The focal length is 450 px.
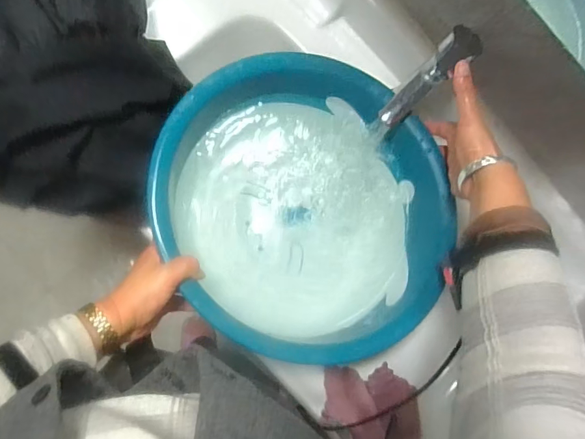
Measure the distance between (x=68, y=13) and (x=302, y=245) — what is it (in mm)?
396

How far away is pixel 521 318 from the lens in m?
0.37

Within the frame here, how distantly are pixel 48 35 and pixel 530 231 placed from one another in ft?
1.71

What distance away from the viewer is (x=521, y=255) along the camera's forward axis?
40.2cm

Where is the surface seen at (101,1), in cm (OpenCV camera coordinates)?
(-22.1, -24.9, 52.3)

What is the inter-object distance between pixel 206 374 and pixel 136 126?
31.6 cm

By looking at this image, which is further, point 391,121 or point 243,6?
point 243,6

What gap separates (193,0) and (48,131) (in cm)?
33.6

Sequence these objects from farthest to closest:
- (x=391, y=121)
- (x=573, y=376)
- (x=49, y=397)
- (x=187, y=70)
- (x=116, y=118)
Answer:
(x=187, y=70), (x=391, y=121), (x=116, y=118), (x=573, y=376), (x=49, y=397)

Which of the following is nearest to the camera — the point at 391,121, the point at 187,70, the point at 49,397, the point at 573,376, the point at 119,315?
the point at 49,397

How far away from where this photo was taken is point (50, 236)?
1.20m

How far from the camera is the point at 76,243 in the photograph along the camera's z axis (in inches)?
47.62

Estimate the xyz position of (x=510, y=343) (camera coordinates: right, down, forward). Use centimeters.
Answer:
(17.2, 9.9, 36.5)

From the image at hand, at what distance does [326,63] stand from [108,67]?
0.27 m

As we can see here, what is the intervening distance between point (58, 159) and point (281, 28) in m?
0.40

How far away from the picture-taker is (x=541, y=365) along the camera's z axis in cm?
34.4

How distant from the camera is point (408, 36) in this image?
2.264 ft

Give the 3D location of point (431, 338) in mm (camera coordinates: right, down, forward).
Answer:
(205, 178, 677)

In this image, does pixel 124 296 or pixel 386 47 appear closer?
pixel 124 296

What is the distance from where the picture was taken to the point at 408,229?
2.089 ft

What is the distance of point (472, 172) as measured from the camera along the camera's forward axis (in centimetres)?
50.1

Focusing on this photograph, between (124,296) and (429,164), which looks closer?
(124,296)

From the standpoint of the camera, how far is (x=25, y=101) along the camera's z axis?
444 millimetres
